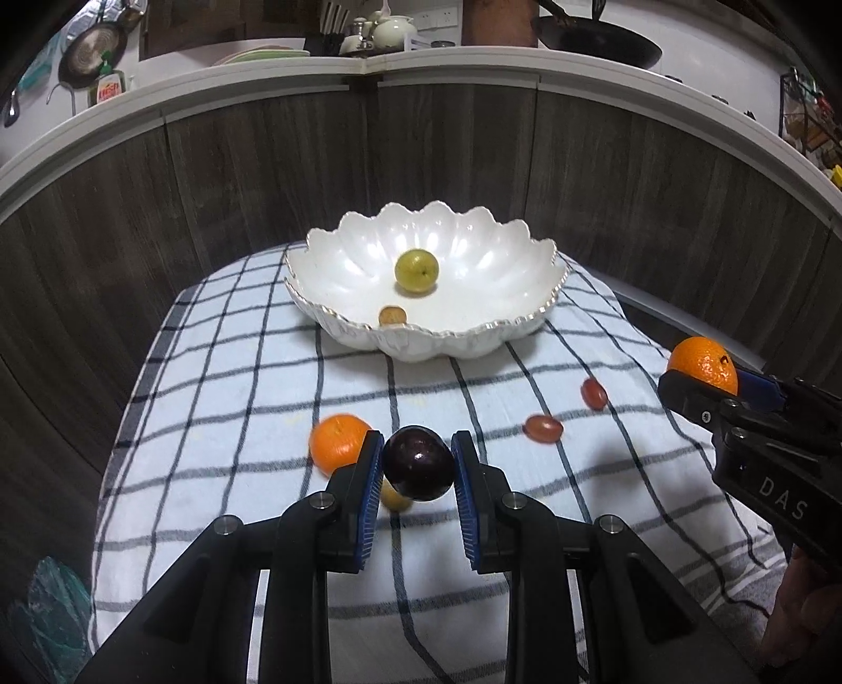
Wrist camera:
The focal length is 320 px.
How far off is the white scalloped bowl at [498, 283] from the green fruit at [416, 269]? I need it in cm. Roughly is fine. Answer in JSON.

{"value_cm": 10}

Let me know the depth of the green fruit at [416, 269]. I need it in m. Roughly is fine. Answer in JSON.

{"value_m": 0.33}

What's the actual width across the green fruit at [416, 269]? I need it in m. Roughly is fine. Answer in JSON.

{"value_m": 0.05}

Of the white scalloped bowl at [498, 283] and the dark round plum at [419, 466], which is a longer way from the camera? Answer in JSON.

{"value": "white scalloped bowl"}

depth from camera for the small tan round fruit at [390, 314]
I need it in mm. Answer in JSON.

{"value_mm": 295}

